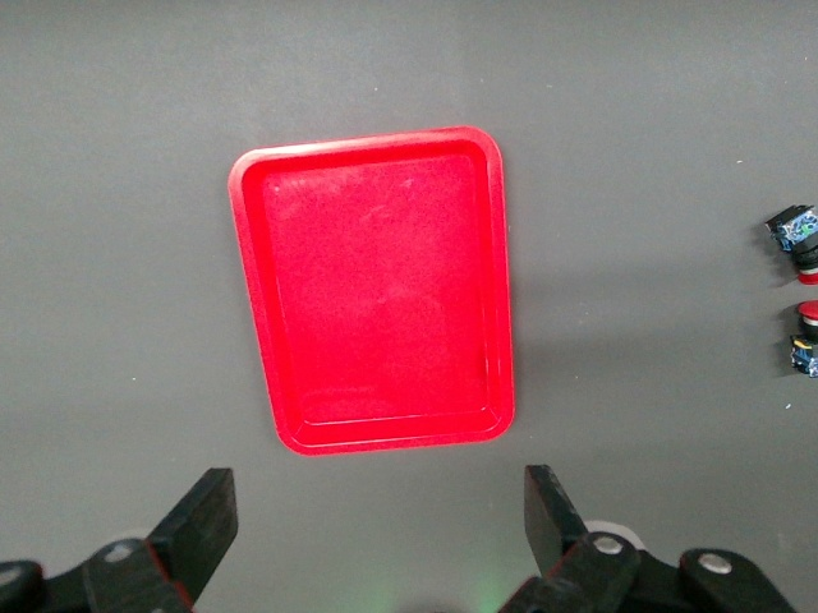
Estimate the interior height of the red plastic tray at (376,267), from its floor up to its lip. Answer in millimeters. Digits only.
24
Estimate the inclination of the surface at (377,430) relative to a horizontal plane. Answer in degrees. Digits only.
63
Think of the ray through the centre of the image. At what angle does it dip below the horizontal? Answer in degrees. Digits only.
75
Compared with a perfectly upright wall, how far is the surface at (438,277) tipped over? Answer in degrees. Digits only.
90
